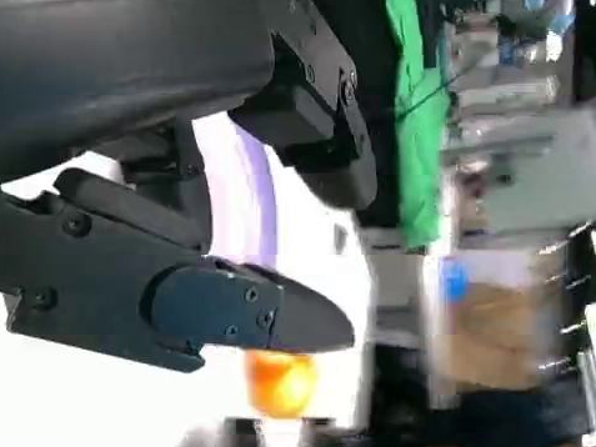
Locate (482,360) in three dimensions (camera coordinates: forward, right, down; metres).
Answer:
(1.465, 0.543, 0.404)

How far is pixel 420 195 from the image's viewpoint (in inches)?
40.75

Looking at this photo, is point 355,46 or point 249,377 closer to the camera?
point 249,377

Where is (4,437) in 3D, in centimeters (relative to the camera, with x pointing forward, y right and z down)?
(21.6, -13.2, 9.7)

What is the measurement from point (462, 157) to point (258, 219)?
129.2 centimetres

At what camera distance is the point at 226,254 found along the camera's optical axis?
41.3cm

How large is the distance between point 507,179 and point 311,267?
1.11 m

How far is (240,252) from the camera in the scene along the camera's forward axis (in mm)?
431

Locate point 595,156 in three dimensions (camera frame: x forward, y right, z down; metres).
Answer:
(1.441, 0.862, -0.195)

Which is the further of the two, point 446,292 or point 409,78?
point 446,292

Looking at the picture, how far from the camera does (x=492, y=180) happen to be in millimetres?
1545

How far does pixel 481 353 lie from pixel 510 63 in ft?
17.34

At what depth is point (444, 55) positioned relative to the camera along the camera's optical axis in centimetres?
131.5

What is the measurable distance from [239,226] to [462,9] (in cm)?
103.0

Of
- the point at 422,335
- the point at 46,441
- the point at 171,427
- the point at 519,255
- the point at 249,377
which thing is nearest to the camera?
the point at 46,441

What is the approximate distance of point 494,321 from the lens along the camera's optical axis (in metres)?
1.51

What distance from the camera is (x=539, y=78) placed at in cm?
567.2

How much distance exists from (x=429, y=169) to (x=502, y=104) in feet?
17.04

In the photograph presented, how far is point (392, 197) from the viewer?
3.413 ft

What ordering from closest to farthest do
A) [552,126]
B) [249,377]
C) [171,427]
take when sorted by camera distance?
[171,427]
[249,377]
[552,126]

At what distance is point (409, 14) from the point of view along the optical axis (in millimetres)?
875

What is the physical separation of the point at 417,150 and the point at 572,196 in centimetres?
65.5

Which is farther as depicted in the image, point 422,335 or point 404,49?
point 422,335
